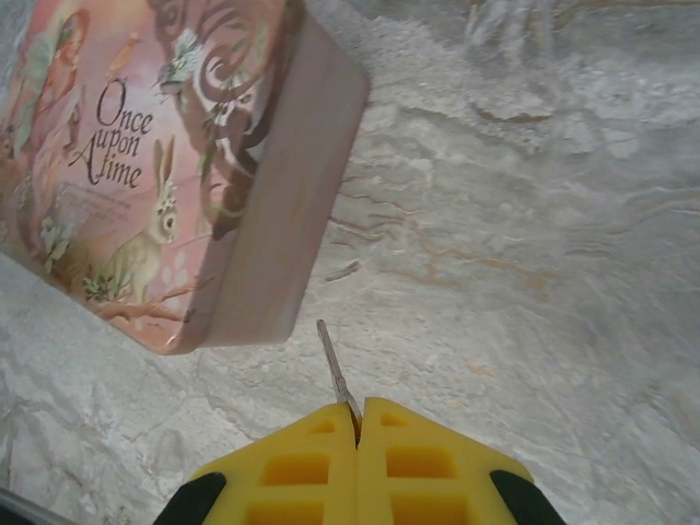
Pixel (26, 353) lies at roughly 406 millimeters from the camera.
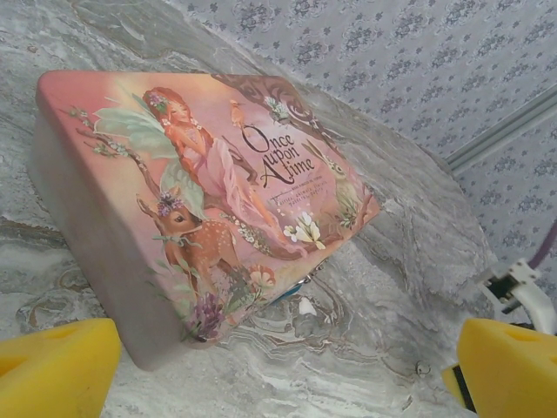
Pixel (47, 299) lies at roughly 206 millimeters from the camera.
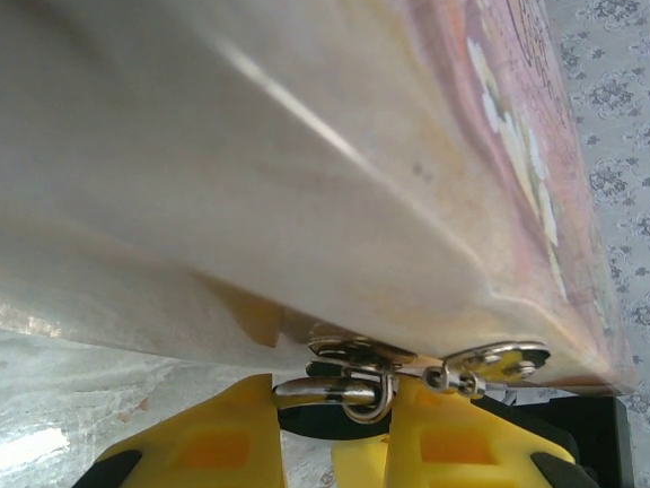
Pixel (648, 216) lies at roughly 547 millimeters from the camera.
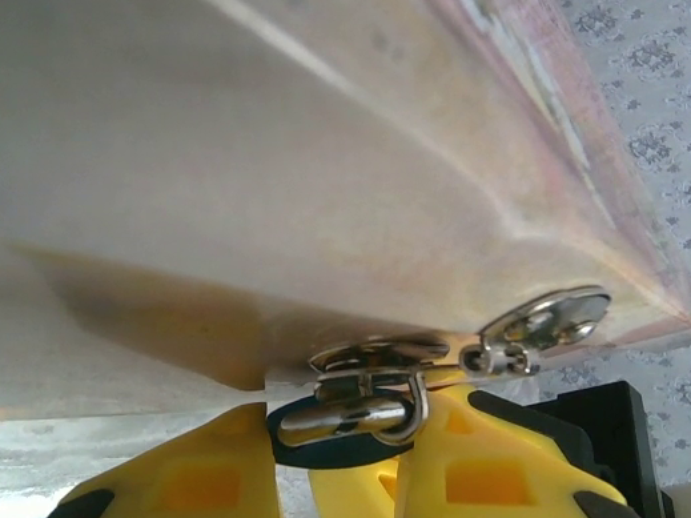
Pixel (116, 302) lies at roughly 65 millimeters from the camera.
